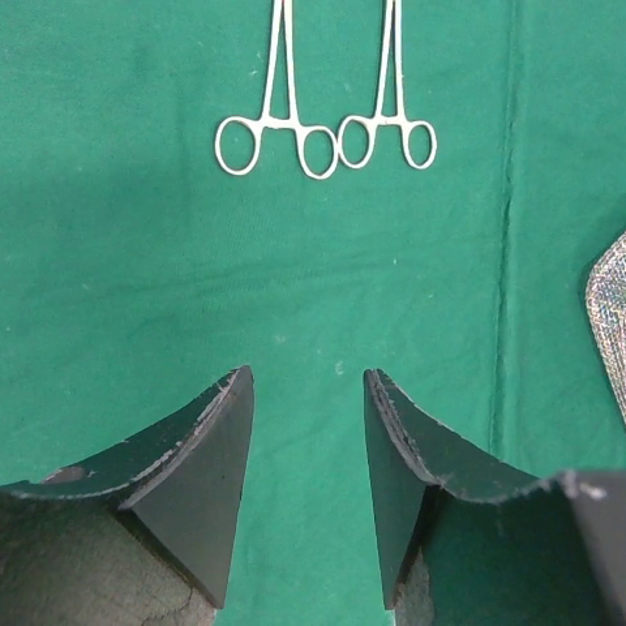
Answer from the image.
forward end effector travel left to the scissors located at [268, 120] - 164 millimetres
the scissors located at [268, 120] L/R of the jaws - left
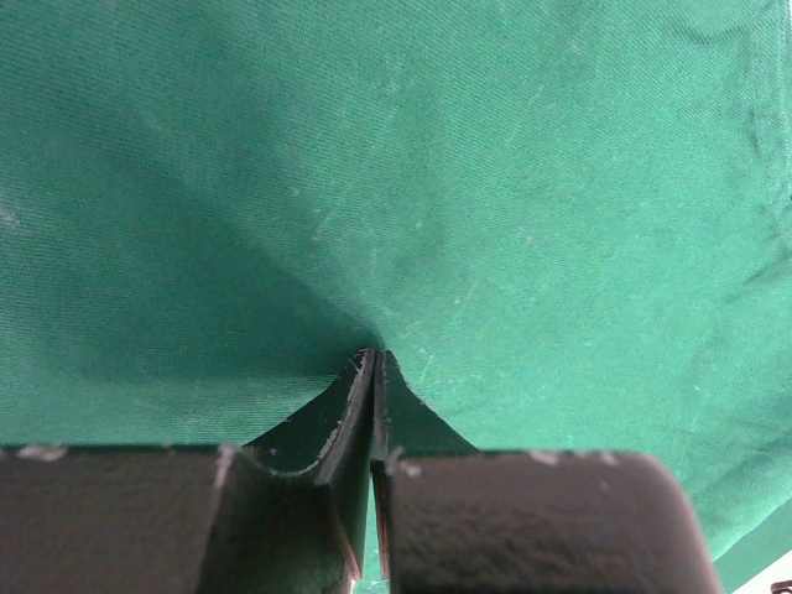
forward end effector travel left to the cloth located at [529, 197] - 34 millimetres
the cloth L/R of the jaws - right
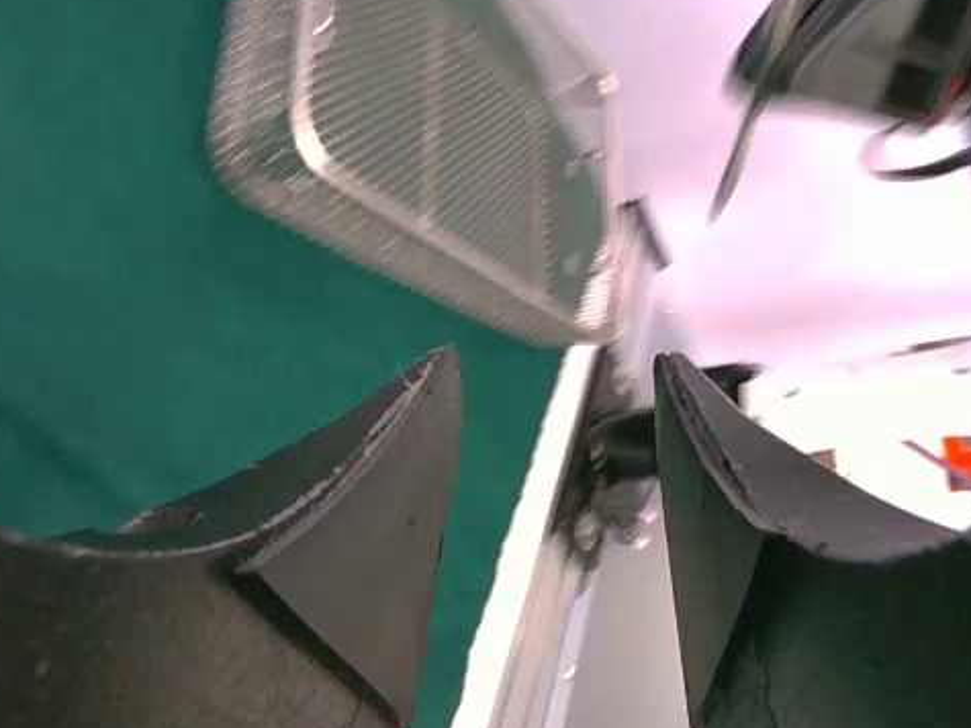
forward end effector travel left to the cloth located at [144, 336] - 109 millimetres
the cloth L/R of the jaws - left
